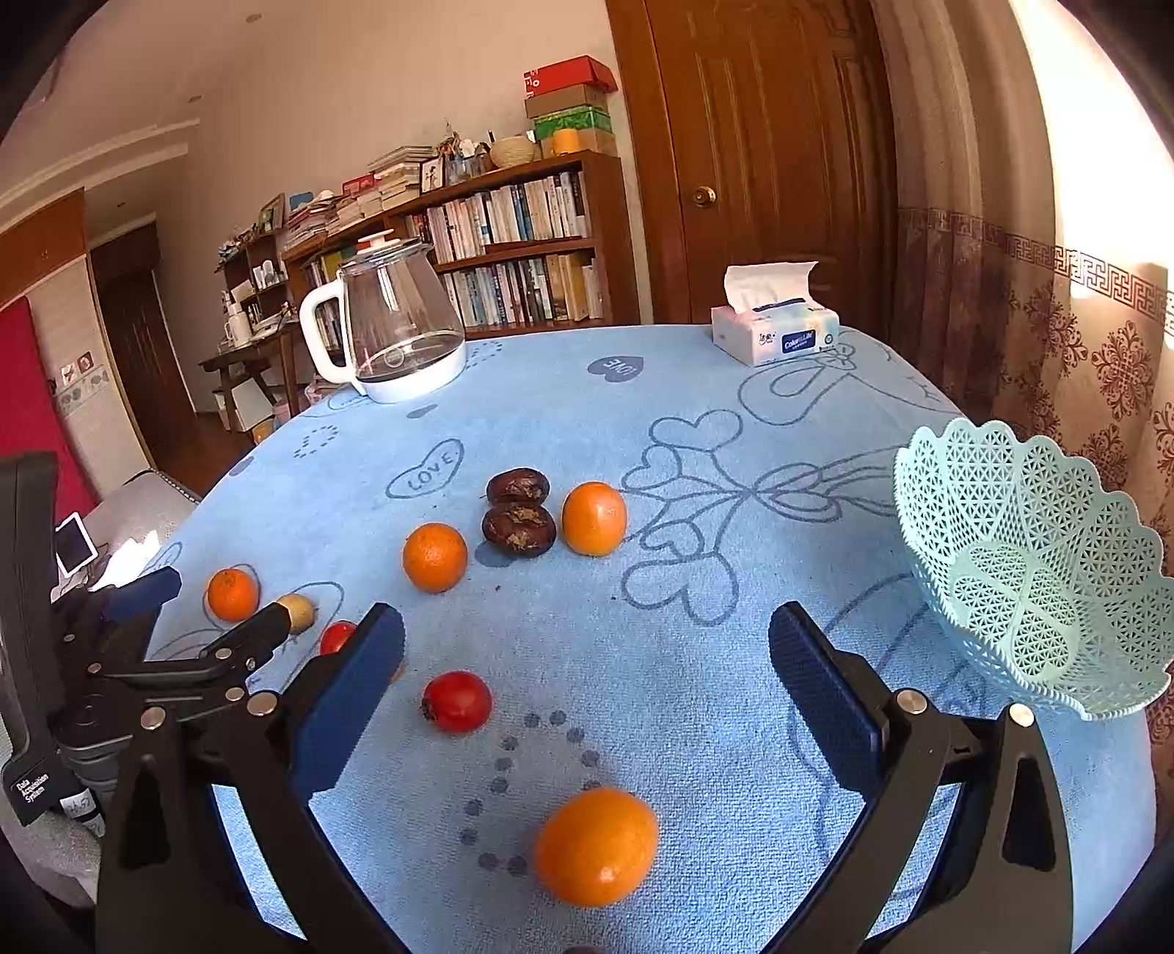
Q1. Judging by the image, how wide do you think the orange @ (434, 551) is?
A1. Maybe 3.7 cm.

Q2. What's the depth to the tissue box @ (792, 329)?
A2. That's 43.1 cm.

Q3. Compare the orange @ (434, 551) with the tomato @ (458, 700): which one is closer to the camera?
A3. The tomato is nearer.

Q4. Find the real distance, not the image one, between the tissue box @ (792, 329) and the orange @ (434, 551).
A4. ~41.7 cm

